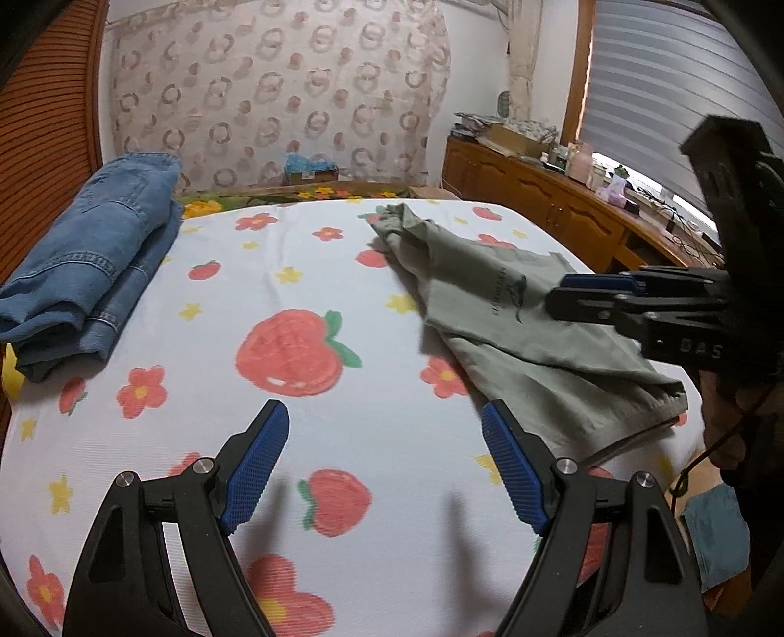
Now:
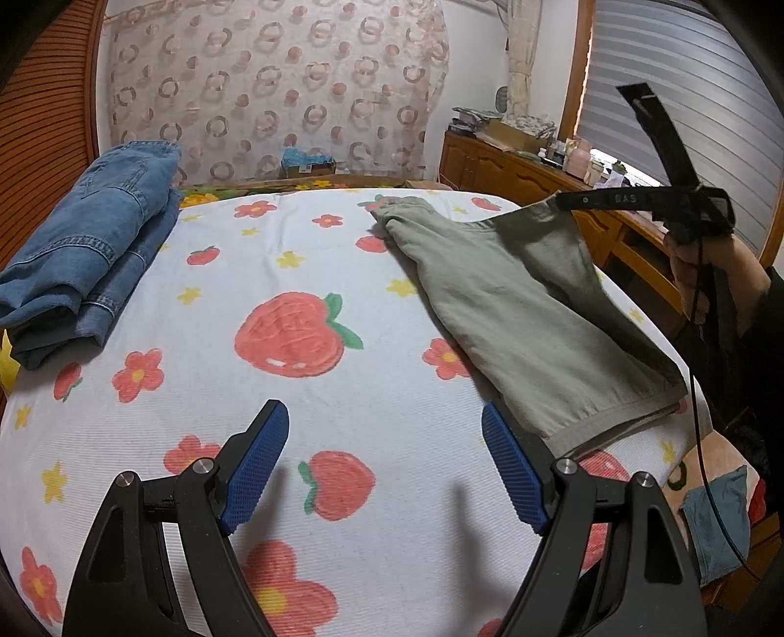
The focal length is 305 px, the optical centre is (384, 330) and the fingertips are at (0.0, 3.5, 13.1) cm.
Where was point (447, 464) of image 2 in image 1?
[443, 481]
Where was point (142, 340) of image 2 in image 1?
[144, 356]
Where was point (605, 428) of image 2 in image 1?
[601, 447]
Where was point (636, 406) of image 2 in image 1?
[635, 422]
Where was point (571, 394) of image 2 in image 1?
[568, 412]
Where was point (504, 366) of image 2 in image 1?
[502, 384]
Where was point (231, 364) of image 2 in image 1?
[232, 382]
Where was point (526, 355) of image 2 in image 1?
[524, 374]
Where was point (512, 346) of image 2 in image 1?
[511, 364]
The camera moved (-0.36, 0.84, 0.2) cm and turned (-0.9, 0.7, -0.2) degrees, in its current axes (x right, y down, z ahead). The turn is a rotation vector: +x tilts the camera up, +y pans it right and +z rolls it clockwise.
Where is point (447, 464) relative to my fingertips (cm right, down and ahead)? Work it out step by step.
Match in image 1: (443, 481)
Lens distortion: too large to triangulate
Depth by eye ≈ 13.8 cm
Right of the camera ≈ 3.1 cm
Down from the camera ≈ 6.7 cm
Offset = (right, down, depth) - fingertips = (3.1, 6.7, 13.8) - (0.0, 3.5, 13.1) = (3.1, 3.2, 0.7) cm
Between the fingers? no
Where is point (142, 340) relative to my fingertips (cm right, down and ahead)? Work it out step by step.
Match in image 1: (144, 356)
Lens distortion: too large to triangulate
Depth by eye ≈ 16.4 cm
Right of the camera ≈ -17.1 cm
Down from the camera ≈ 0.7 cm
Offset = (right, down, depth) - fingertips = (-17.1, 0.7, 16.4) - (0.0, 3.5, 13.1) = (-17.1, -2.8, 3.3) cm
Between the fingers? no
